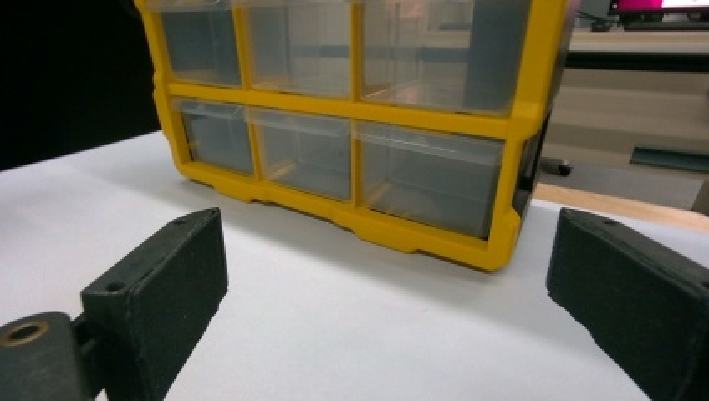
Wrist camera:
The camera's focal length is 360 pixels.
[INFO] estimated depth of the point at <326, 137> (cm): 31.9
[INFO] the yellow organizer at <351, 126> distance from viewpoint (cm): 29.0
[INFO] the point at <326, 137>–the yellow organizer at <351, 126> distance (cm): 3.7
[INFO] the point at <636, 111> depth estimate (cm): 114.9
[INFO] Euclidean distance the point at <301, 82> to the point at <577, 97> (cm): 124.3
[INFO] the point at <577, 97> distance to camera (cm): 122.5
